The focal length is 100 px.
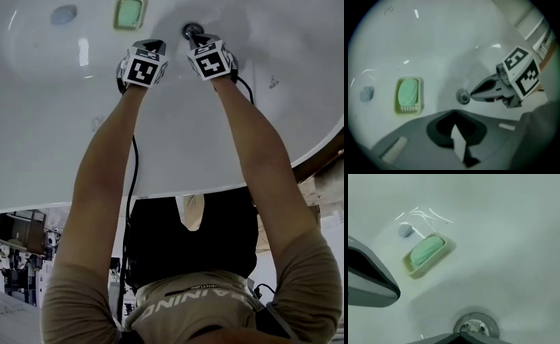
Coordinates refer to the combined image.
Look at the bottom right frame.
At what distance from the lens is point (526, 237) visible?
15.5 cm

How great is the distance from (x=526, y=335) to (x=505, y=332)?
2.8 centimetres

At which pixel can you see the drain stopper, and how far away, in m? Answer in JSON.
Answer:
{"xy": [476, 326], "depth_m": 0.119}

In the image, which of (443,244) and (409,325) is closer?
(409,325)

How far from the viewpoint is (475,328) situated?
0.118 meters

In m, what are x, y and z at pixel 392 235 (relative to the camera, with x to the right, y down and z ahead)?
(-0.249, -0.102, 0.398)

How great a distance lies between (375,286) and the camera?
0.091 m

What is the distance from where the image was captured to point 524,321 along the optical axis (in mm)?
99

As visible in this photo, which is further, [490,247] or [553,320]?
[490,247]

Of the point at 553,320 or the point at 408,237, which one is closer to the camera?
the point at 553,320

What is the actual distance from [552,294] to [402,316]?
0.260m

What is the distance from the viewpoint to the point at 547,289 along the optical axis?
0.106 meters

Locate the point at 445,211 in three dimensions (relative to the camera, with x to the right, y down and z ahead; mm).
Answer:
(-25, -141, 306)

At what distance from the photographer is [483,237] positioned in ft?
0.673

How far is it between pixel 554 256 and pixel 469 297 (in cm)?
15.0

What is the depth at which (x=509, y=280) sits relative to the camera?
0.457 feet

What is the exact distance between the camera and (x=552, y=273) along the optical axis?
0.113 meters

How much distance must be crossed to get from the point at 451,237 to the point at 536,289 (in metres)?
0.200
